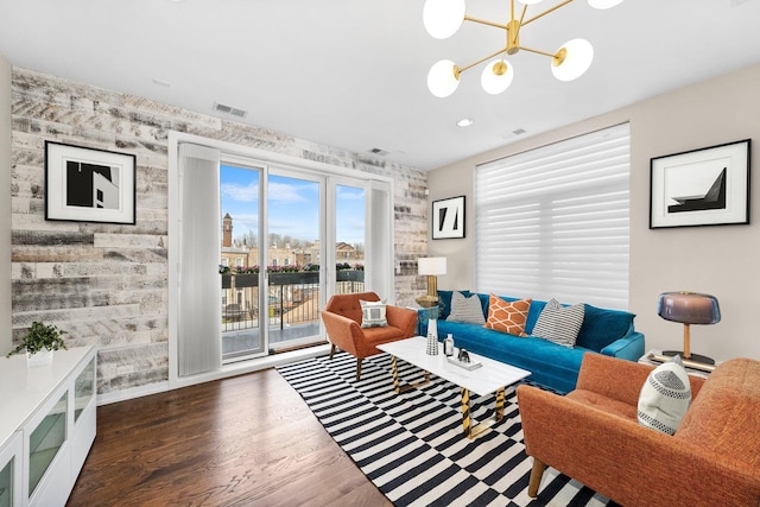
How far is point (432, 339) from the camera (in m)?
2.72
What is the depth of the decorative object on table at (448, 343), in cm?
260.9
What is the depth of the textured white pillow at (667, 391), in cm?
131.4
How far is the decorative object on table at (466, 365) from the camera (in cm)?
238.7
